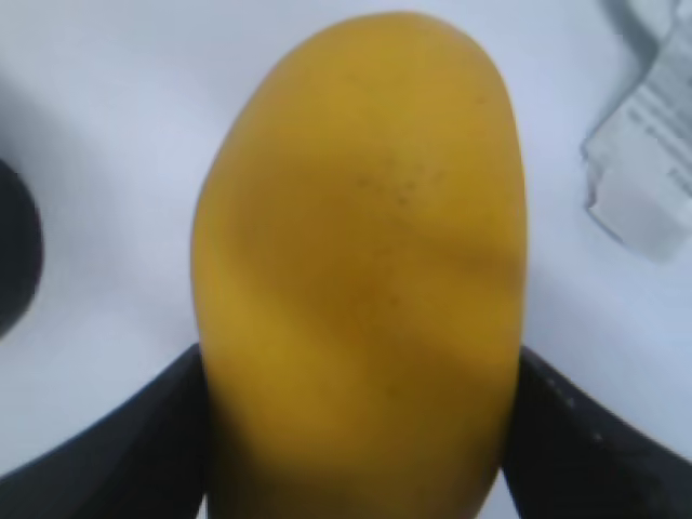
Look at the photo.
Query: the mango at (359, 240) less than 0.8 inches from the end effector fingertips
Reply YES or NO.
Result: NO
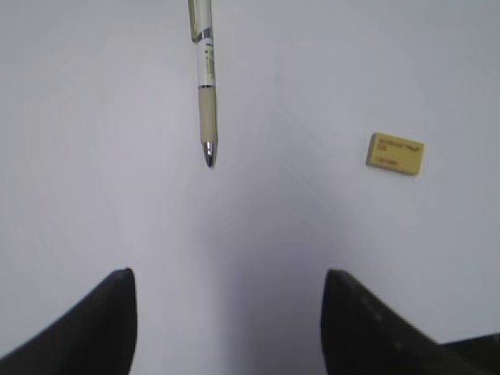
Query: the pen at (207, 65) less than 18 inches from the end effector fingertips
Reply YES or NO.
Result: YES
